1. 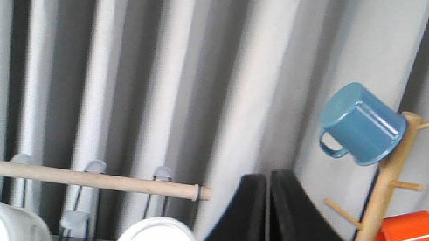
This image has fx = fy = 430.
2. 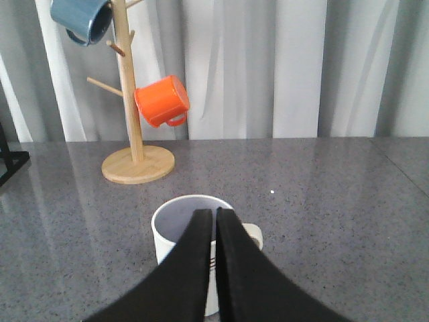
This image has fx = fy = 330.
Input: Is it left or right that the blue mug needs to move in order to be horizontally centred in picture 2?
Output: right
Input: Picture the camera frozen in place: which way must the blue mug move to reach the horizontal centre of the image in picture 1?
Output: left
